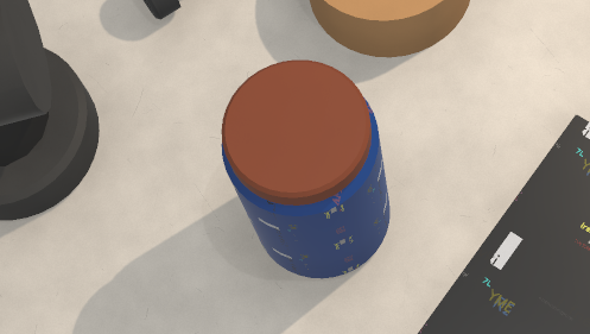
**Question:** Is the point at 582,235 in front of the jar at 308,167, as seen from the camera? Answer in JSON.
**Answer:** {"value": false}

**Question:** How far is the book at 581,298 to the jar at 308,167 (cm)? Answer in JSON.
**Answer:** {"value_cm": 18.9}

**Question:** What distance is there between the point at 278,171 and the point at 503,203 (cm)? Answer in JSON.
**Answer:** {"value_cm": 18.0}

**Question:** i need the depth for the book at 581,298
[cm] Answer in JSON.
**Answer:** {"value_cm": 67.8}

